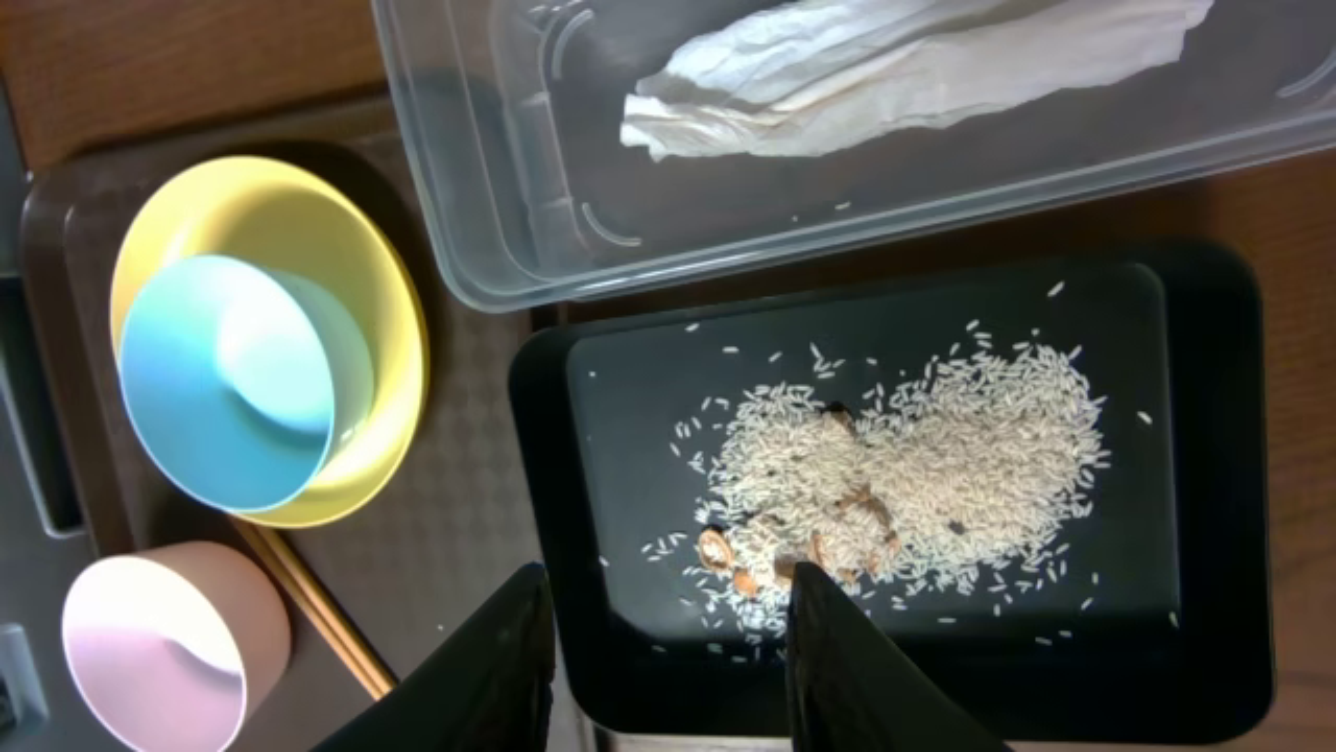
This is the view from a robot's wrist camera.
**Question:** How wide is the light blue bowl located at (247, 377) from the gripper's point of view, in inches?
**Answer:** Maybe 4.6in.

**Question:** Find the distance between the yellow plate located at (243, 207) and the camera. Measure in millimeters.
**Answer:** About 341mm from the camera.

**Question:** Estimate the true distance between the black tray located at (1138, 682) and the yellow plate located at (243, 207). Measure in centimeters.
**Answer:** approx 46.6cm

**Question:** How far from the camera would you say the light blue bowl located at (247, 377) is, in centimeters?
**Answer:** The camera is 36.0cm from the light blue bowl located at (247, 377).

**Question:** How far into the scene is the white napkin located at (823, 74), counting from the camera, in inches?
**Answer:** Around 9.9in.

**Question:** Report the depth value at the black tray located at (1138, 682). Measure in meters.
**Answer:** Maybe 0.278m.

